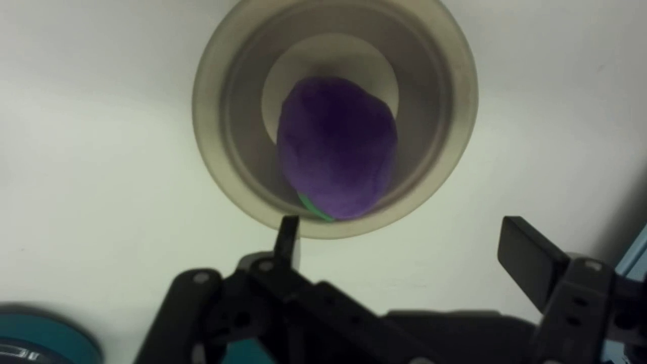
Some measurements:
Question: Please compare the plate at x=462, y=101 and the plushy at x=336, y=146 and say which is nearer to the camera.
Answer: plushy

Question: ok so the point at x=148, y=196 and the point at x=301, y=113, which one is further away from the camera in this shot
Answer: point at x=148, y=196

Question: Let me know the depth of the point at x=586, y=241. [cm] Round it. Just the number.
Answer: 33

